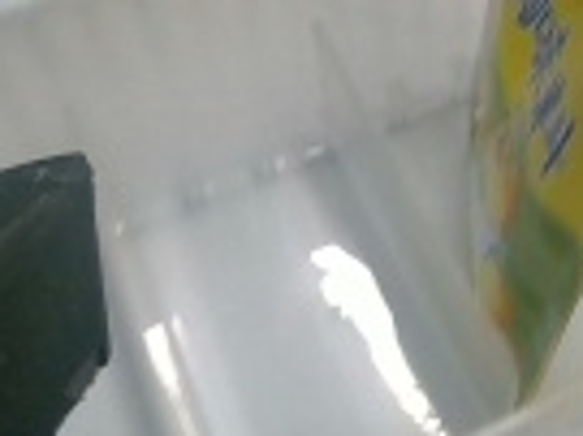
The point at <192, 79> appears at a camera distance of 293 millimetres.
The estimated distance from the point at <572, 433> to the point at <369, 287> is 77 millimetres.
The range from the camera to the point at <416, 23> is 305 millimetres.
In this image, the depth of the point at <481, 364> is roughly 277 millimetres.
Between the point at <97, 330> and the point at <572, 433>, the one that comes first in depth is the point at <97, 330>.
